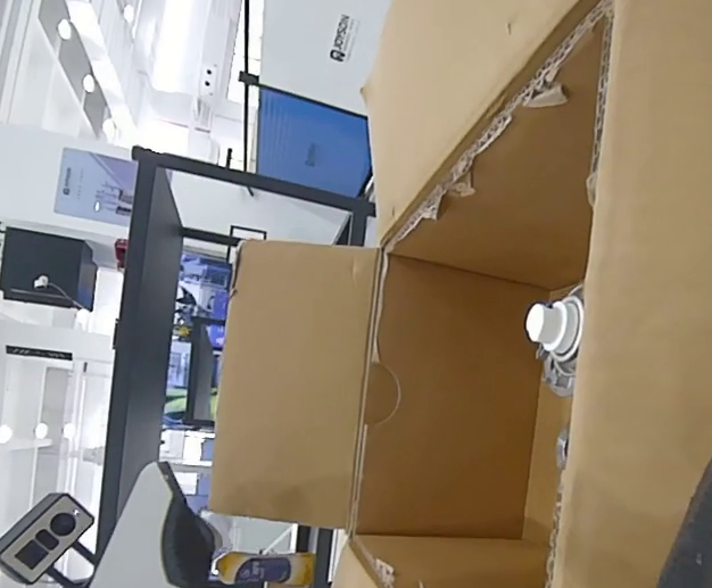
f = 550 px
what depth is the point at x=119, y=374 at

about 88.9 cm

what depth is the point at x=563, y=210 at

about 30.2 cm

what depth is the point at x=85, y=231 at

about 386.3 cm

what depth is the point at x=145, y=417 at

about 97.8 cm

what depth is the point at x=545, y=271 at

about 42.1 cm

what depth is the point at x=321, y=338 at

about 46.2 cm

